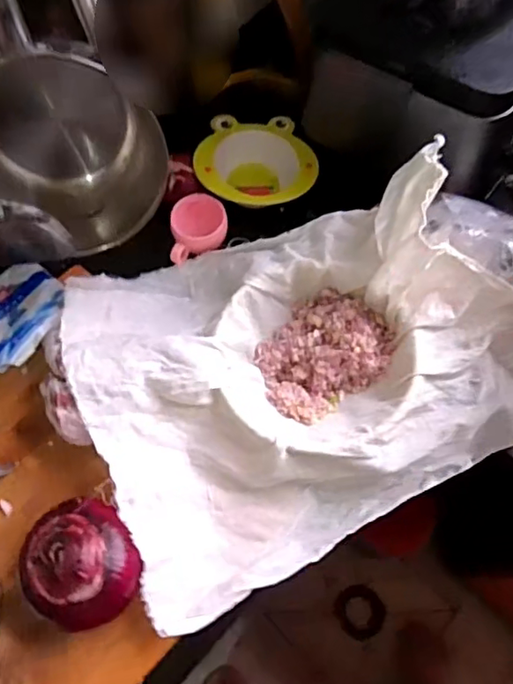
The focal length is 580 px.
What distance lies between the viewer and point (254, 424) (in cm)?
56.4

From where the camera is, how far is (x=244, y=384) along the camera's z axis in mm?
603

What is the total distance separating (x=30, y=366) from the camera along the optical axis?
65.6cm

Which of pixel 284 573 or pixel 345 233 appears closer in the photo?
pixel 284 573

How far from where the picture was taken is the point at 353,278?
62.3cm

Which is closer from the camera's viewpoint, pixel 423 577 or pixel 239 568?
pixel 239 568

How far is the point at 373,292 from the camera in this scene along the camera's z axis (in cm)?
60.6

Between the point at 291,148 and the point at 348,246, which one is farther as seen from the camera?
the point at 291,148

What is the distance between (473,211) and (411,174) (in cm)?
10.2

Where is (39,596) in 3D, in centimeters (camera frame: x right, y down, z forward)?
(-18.9, 22.0, 49.9)

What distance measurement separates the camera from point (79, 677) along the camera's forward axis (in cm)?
52.1

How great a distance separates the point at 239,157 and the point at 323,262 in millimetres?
202

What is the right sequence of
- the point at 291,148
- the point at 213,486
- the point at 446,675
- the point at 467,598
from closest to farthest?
1. the point at 213,486
2. the point at 291,148
3. the point at 446,675
4. the point at 467,598

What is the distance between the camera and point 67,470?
617 millimetres

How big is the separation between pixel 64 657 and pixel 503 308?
53.1 centimetres

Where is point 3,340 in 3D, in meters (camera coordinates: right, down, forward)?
(-0.272, -0.002, 0.614)

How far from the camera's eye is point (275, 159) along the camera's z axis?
2.387 ft

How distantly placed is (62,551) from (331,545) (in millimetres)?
252

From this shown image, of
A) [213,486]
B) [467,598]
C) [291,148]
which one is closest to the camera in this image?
[213,486]

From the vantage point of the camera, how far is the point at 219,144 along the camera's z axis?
0.71 m

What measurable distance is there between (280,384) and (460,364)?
0.18m

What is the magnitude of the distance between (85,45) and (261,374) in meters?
0.36

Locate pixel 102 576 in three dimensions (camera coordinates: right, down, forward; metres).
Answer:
(-0.132, 0.201, 0.495)
